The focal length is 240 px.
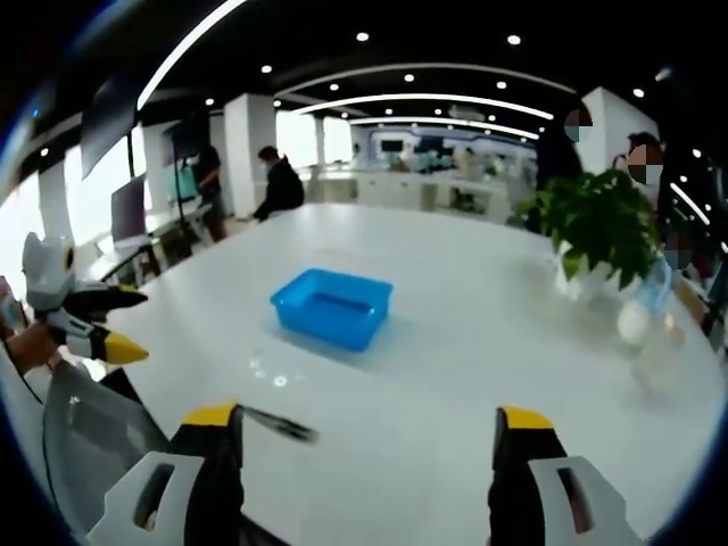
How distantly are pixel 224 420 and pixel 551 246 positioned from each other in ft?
3.453

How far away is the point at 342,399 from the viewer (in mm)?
272

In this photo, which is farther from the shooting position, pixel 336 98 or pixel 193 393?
pixel 336 98

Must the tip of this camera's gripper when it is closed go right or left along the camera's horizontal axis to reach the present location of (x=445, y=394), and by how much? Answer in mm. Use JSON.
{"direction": "right", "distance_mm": 94}

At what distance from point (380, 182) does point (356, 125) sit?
142.38 inches

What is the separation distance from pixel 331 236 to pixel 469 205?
3744 mm

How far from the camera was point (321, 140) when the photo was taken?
4490 millimetres

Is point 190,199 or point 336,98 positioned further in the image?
point 336,98

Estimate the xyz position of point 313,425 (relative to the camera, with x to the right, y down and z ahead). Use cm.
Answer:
(-6.1, 15.4, 23.9)

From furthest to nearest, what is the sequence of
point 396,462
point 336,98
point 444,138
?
point 444,138 > point 336,98 > point 396,462

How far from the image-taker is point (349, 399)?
27.2 cm

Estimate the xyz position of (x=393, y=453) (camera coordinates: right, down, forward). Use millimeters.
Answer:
(27, 170, 210)

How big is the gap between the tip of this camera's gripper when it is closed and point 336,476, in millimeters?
143

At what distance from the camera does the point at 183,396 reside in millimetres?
248

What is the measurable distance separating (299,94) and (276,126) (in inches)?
31.06

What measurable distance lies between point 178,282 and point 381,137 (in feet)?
18.354

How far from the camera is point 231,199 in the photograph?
343.5 cm

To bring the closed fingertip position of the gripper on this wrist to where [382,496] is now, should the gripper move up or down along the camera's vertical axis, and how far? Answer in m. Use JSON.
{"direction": "down", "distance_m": 0.135}

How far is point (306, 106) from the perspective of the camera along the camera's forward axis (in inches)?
150.29

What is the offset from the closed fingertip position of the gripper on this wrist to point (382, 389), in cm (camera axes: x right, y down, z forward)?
(1.6, 6.2, 15.9)

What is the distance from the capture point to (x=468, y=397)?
0.265 metres

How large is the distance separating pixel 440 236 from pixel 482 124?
499.1 centimetres

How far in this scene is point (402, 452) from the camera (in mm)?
211

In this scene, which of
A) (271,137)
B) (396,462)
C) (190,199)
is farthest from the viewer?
(271,137)

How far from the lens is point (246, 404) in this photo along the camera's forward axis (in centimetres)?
25.6

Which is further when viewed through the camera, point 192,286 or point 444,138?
point 444,138

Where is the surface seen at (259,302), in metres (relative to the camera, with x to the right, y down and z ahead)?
(-0.217, 0.023, 0.456)
